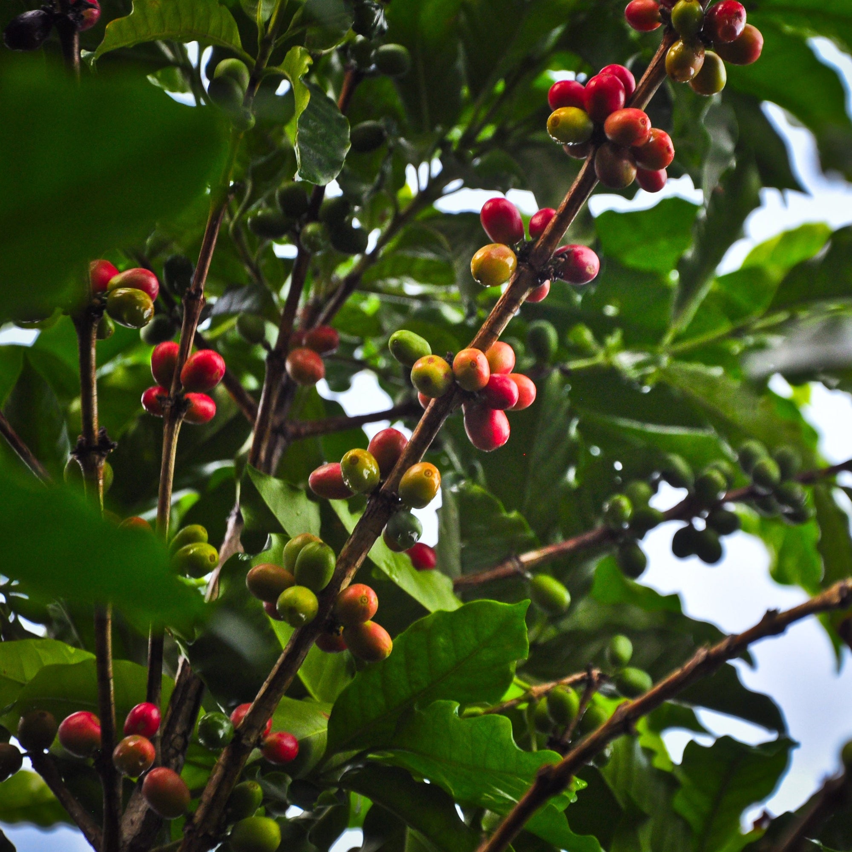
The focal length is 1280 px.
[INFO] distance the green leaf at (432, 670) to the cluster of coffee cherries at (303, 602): 6.0cm
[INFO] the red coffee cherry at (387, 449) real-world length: 1.6cm
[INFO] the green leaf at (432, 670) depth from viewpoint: 40.7cm
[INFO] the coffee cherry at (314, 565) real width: 1.4cm
